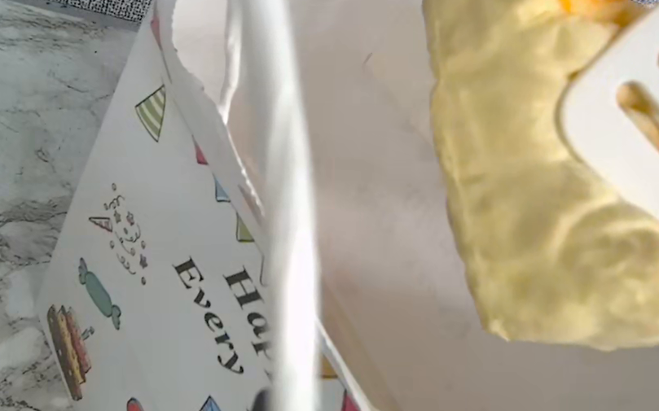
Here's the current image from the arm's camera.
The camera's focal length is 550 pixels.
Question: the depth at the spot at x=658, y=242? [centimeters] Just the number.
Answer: 11.7

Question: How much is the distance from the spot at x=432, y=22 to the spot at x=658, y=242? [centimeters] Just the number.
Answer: 5.9

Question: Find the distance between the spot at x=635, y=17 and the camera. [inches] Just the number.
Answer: 4.5

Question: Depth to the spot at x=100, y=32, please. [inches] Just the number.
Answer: 17.7

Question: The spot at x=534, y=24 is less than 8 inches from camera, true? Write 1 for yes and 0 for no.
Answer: 1

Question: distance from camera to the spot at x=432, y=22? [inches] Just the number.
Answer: 4.6

